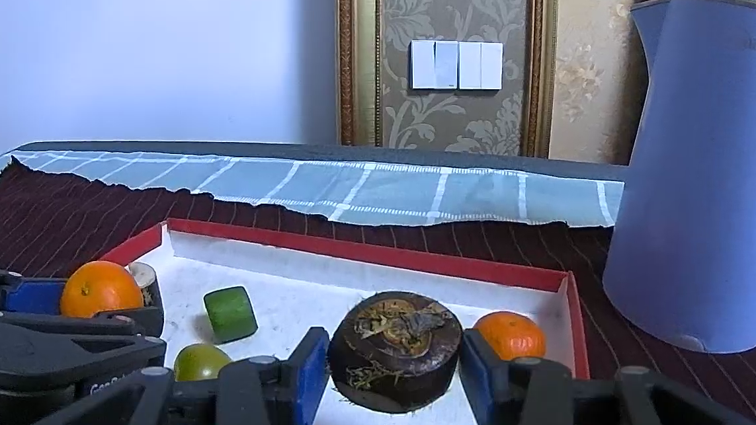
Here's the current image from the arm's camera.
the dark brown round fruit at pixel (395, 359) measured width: 35 millimetres.
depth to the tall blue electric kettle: 245 millimetres.
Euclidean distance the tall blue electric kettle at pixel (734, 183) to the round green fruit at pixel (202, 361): 316 millimetres.
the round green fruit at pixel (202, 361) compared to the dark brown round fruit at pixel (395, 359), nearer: The dark brown round fruit.
